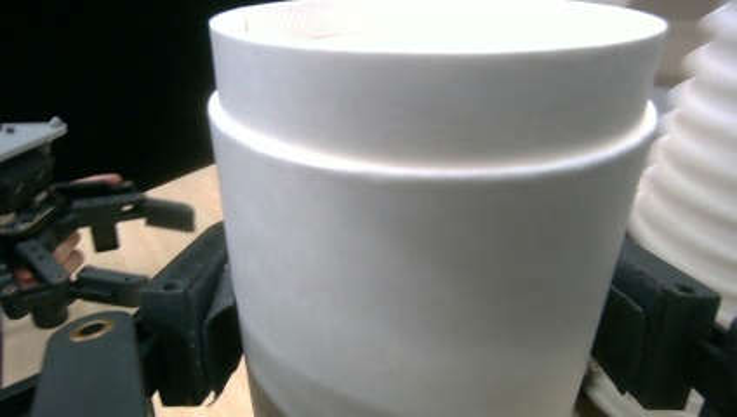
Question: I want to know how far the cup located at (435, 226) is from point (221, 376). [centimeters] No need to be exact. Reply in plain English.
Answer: 5 cm

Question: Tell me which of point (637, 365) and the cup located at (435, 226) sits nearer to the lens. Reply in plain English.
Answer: The cup located at (435, 226) is closer to the camera.

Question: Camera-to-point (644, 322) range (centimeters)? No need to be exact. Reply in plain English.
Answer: It's 7 cm away.

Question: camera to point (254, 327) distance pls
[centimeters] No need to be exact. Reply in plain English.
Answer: Approximately 6 cm.

